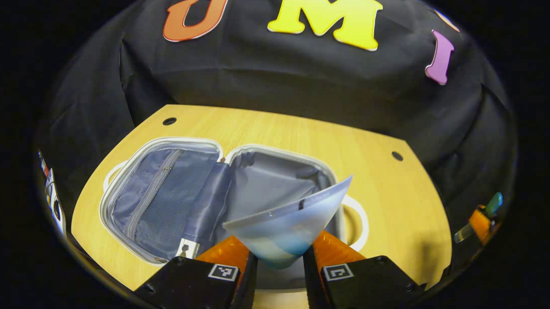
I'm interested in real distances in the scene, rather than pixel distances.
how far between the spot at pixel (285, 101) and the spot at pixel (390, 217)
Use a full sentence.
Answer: The direct distance between the spot at pixel (285, 101) and the spot at pixel (390, 217) works out to 505 mm.
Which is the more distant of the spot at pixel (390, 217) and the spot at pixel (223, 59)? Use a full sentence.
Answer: In this photo, of the spot at pixel (390, 217) and the spot at pixel (223, 59), the more distant one is the spot at pixel (223, 59).
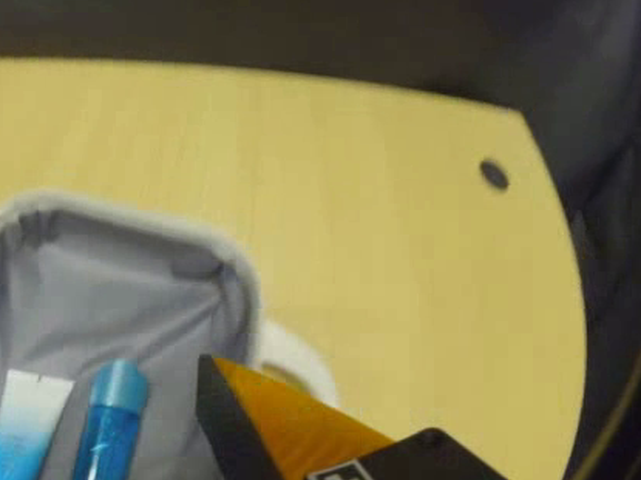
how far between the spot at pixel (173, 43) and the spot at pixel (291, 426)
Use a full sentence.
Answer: The direct distance between the spot at pixel (173, 43) and the spot at pixel (291, 426) works out to 577 mm.
